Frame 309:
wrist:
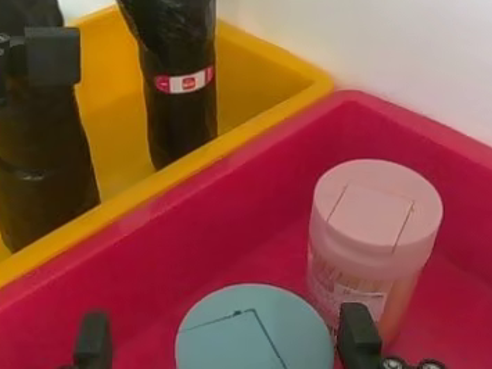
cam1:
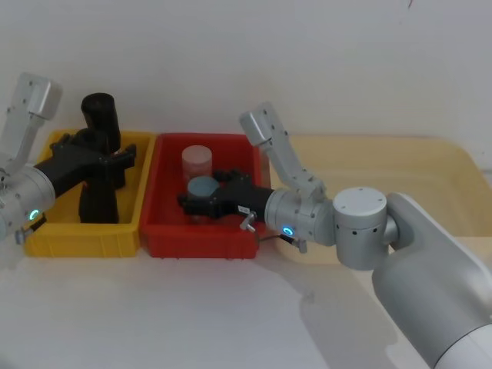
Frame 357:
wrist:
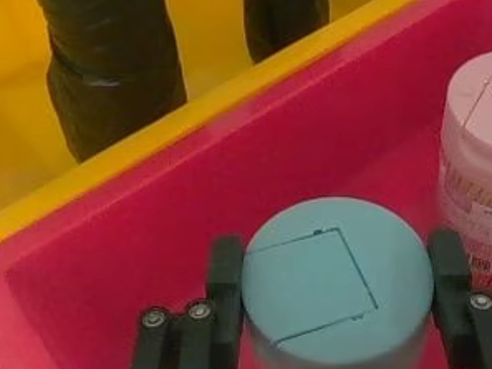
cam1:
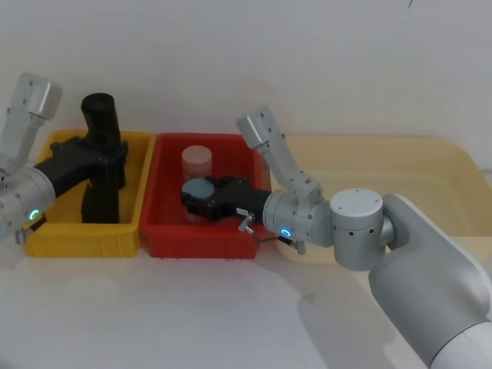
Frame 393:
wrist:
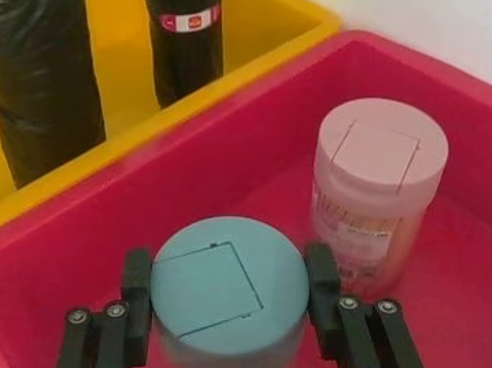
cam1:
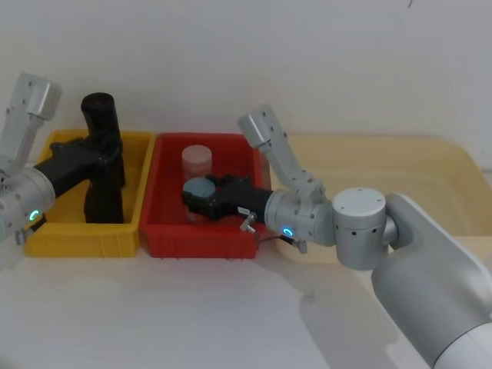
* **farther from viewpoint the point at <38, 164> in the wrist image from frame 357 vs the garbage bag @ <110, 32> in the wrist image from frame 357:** The point at <38, 164> in the wrist image from frame 357
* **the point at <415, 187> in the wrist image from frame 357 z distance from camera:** 275 millimeters
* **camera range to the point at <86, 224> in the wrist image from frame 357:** 203 millimeters
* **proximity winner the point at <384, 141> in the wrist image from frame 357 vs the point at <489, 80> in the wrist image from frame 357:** The point at <489, 80> in the wrist image from frame 357
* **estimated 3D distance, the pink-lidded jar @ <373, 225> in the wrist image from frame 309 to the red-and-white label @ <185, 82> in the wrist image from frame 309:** 136 millimeters
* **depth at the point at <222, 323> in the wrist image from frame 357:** 147 millimeters
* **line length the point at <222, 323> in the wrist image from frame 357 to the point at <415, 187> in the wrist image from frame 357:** 152 millimeters
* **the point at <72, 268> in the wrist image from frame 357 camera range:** 210 millimeters
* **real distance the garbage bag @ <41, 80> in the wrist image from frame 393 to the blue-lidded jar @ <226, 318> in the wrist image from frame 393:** 138 millimeters
